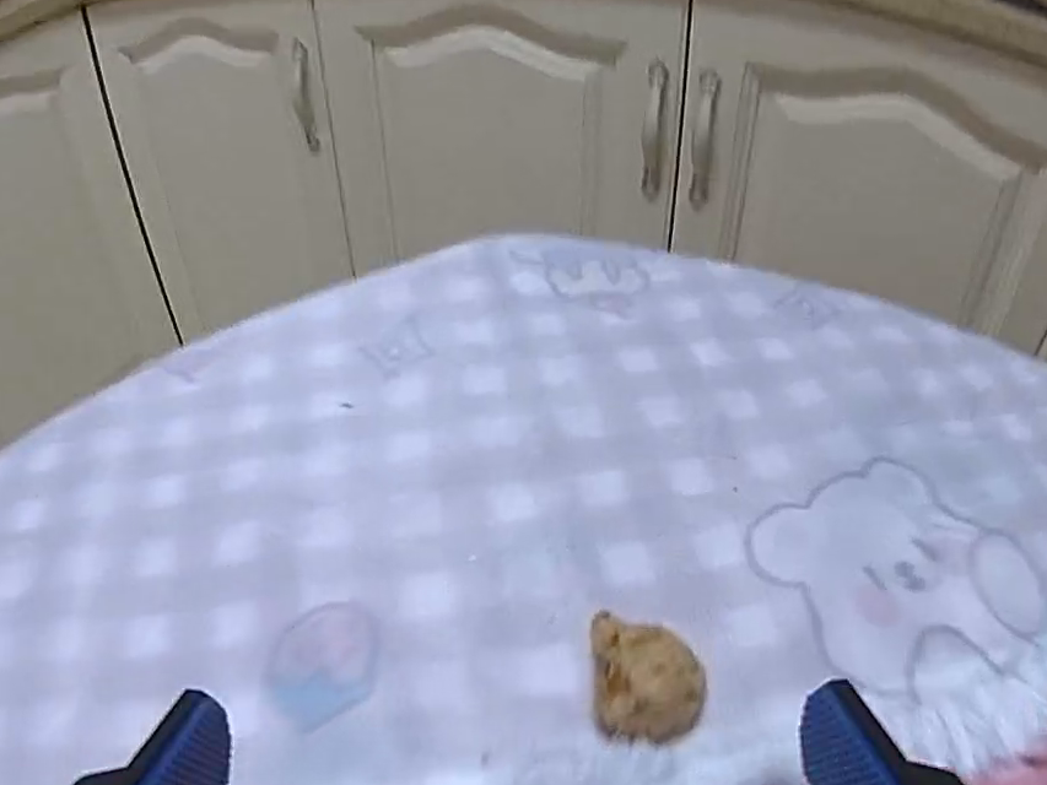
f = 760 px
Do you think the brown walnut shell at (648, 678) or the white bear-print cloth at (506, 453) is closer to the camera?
It's the brown walnut shell.
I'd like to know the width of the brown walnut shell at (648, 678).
roughly 2.3cm
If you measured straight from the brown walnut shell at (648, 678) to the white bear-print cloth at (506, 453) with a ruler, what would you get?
The distance is about 8.2cm.
